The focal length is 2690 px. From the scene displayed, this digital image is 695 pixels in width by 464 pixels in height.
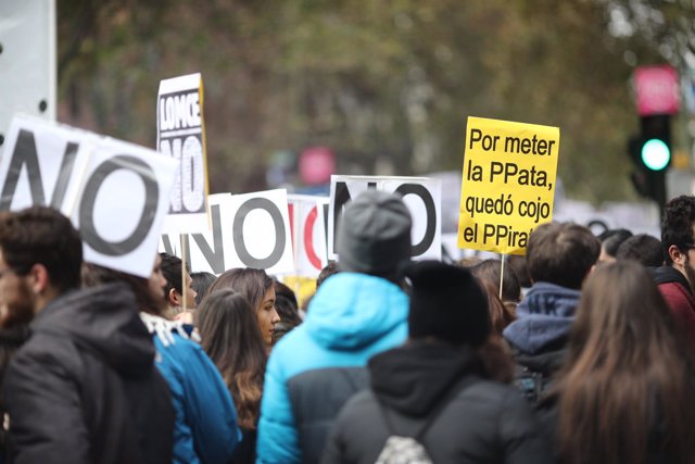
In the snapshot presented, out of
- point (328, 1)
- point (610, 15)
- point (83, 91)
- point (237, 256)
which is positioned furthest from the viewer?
point (83, 91)

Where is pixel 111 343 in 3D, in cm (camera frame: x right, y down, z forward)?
(-75, 36, 859)

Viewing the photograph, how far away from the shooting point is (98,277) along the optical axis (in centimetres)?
980

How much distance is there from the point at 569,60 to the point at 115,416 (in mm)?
38222

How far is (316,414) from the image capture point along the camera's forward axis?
915cm

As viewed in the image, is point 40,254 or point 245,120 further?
point 245,120

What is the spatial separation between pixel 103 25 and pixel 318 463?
35.5 m

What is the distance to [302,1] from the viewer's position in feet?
166

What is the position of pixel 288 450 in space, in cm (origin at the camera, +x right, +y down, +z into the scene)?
(-21, 76, 937)

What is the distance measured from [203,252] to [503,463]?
1056cm

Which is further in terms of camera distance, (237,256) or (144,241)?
(237,256)

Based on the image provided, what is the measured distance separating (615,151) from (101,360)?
2251 inches

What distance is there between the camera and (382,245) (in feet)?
30.7

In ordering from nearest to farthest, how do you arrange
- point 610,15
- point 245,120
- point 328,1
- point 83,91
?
point 610,15
point 328,1
point 83,91
point 245,120

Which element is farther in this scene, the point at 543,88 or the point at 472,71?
the point at 472,71

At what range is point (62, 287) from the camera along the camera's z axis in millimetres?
8914

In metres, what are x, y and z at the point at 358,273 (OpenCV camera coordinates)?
(0.04, 0.14, 9.35)

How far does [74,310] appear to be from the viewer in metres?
8.62

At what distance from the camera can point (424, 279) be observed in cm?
831

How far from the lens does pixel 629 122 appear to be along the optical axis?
170 ft

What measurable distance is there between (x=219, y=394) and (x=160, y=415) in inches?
56.2

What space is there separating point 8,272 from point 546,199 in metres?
8.17

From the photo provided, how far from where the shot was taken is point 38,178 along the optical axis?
9.78 metres
